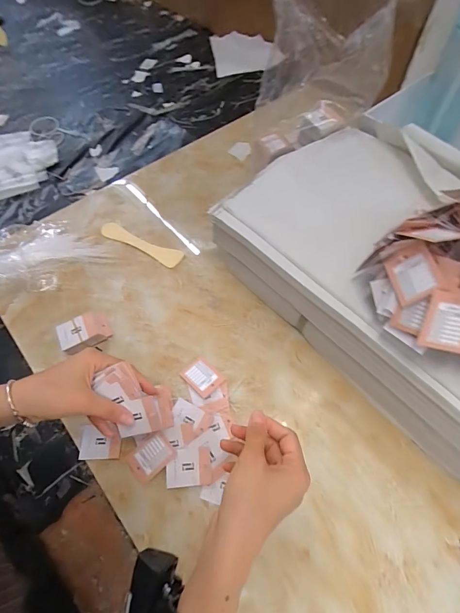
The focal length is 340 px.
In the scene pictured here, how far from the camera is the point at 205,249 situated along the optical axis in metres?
0.55

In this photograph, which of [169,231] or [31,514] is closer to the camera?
[31,514]

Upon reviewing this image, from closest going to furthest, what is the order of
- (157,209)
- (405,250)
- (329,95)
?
1. (405,250)
2. (329,95)
3. (157,209)

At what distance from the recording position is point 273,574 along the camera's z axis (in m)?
0.34

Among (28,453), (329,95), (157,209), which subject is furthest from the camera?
(157,209)

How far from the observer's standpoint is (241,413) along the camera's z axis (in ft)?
1.35

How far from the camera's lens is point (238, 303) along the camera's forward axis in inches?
19.59

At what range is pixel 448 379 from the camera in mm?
322

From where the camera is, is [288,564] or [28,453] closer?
[288,564]

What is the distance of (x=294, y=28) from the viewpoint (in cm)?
40.5

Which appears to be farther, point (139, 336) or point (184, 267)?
point (184, 267)

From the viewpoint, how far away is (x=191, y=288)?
1.687ft

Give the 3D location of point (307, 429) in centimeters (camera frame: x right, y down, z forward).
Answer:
(9.4, 14.9, 40.7)

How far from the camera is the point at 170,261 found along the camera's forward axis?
1.765 ft

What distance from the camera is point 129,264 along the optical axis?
0.54m

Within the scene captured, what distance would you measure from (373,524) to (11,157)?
84.1 cm

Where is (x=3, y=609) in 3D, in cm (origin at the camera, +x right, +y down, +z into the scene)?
(-18.8, 25.2, 27.9)

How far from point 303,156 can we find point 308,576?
1.663 feet

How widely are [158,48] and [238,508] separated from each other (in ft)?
4.12

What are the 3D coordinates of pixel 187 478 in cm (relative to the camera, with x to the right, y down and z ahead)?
(-4.8, 19.3, 37.6)

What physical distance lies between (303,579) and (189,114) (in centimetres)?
86.3

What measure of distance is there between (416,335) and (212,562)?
0.25 m

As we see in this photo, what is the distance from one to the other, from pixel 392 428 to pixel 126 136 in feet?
2.53
